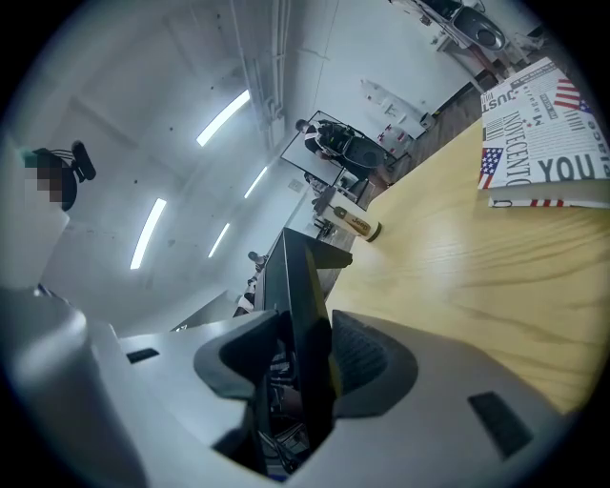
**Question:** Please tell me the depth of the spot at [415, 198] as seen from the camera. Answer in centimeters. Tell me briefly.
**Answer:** Depth: 28.5 cm.

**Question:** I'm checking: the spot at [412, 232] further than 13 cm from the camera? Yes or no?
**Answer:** yes

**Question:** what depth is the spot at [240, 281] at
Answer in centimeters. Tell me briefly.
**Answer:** I'd estimate 451.9 cm.

